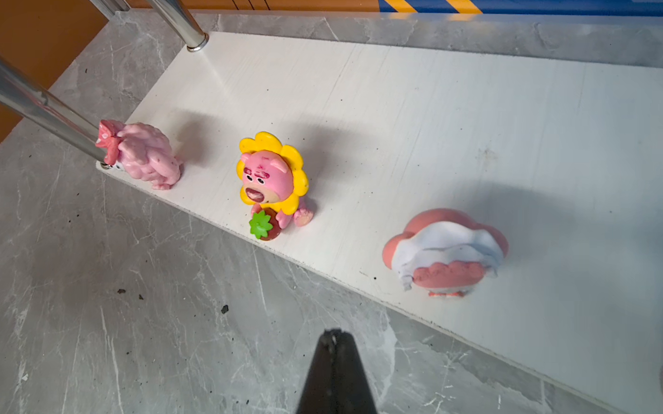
**Question:** Give the 3D distance separating pixel (564,224) and pixel (363,81). Report lengths in millimeters. Return JSON.
**Answer:** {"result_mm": 180}

**Question:** Is pixel (363,81) more remote from the camera than pixel (564,224)? Return JSON.
**Answer:** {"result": true}

**Question:** I'm trying to tell which is farther from the camera, pixel (412,121) or pixel (256,42). Return JSON.
**Answer:** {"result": "pixel (256,42)"}

**Question:** ok so pixel (645,245) and pixel (220,270), which one is further away from the camera in this shot
Return JSON.
**Answer:** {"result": "pixel (220,270)"}

